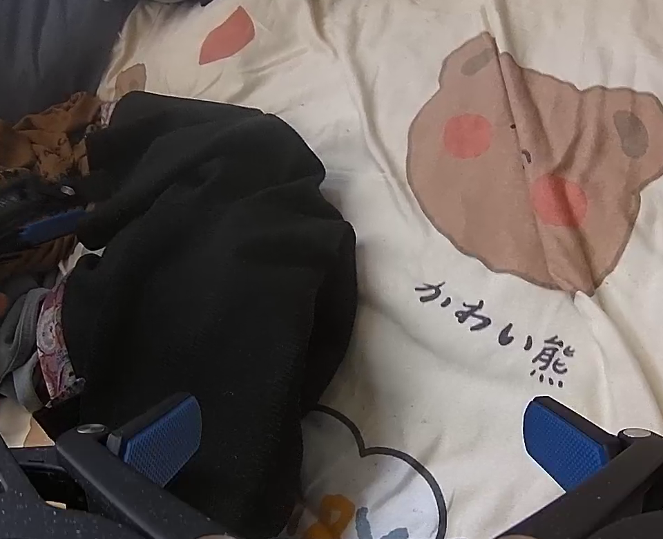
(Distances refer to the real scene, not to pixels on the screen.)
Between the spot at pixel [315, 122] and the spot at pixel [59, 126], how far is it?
41.1 cm

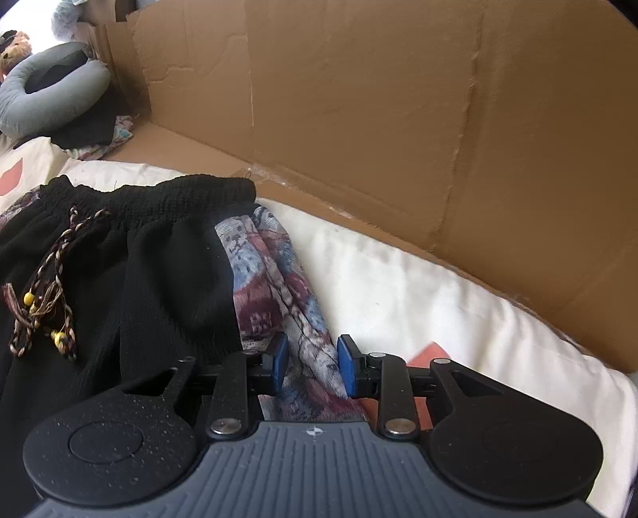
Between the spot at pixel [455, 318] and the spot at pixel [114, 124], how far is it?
56.4 cm

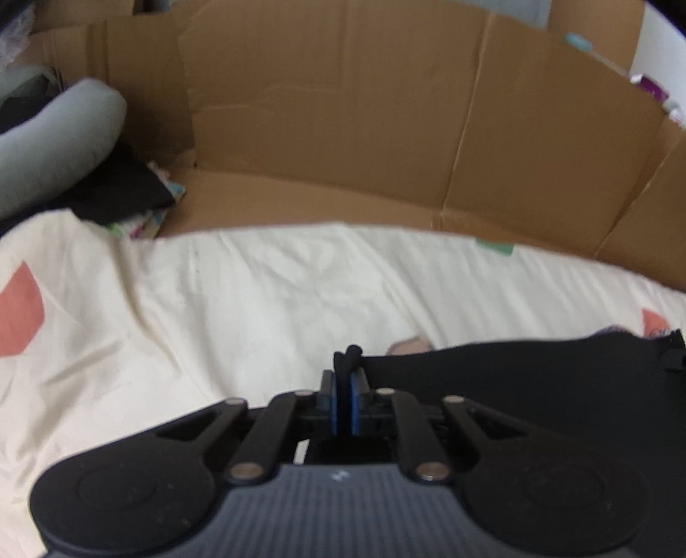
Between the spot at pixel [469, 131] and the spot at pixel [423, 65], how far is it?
7.9 cm

